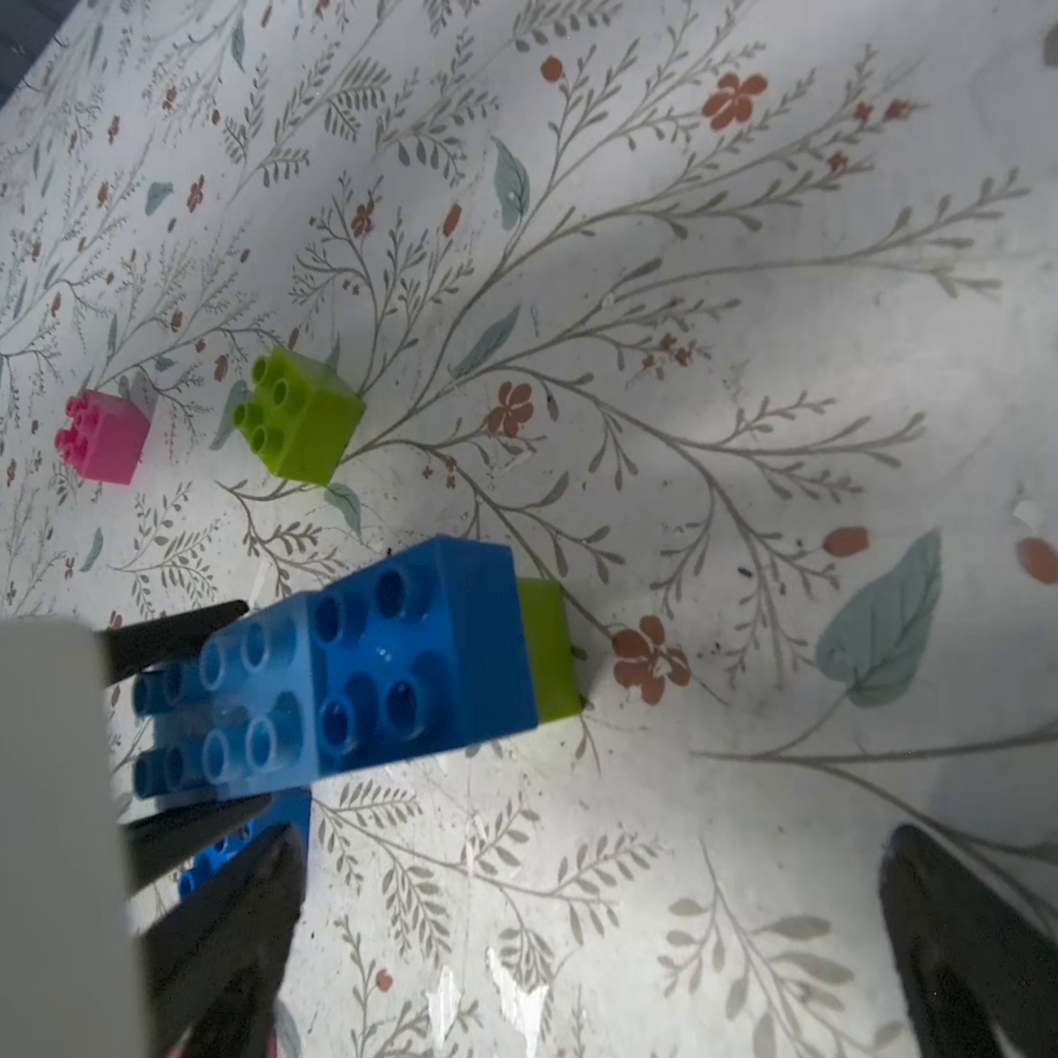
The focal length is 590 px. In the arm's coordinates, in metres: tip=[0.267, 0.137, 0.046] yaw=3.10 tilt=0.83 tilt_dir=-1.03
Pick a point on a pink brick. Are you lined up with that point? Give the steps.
Pink brick: pixel (104, 438)
Going straight down, the gripper lands at: (694, 803)
Error right in the image ≈ -0.279 m
Error up in the image ≈ 0.115 m
Image right, in the arm's axes = (cos(yaw), sin(yaw)) = (cos(3.10), sin(3.10)) = (-0.999, 0.042)
Image up, in the arm's axes = (-sin(yaw), cos(yaw)) = (-0.042, -0.999)
Move = error right × image right + error up × image up = -0.279 × (-0.999, 0.042) + 0.115 × (-0.042, -0.999) = (0.274, -0.127) m
Target = tip + move = (0.267, 0.137) + (0.274, -0.127) = (0.541, 0.010) m
Distance to move = √(0.274² + (-0.127)²) = 0.302 m
Lined up (within 0.02 m)? 0.302 ≥ 0.02, so no
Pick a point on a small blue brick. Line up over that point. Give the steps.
Small blue brick: pixel (380, 670)
Going straight down, the gripper lands at: (694, 803)
Error right in the image ≈ -0.031 m
Error up in the image ≈ 0.027 m
Image right, in the arm's axes = (cos(yaw), sin(yaw)) = (cos(3.10), sin(3.10)) = (-0.999, 0.042)
Image up, in the arm's axes = (-sin(yaw), cos(yaw)) = (-0.042, -0.999)
Move = error right × image right + error up × image up = -0.031 × (-0.999, 0.042) + 0.027 × (-0.042, -0.999) = (0.030, -0.028) m
Target = tip + move = (0.267, 0.137) + (0.030, -0.028) = (0.297, 0.109) m
Distance to move = √(0.030² + (-0.028)²) = 0.041 m
Lined up before moving (within 0.02 m)? 0.041 ≥ 0.02, so no
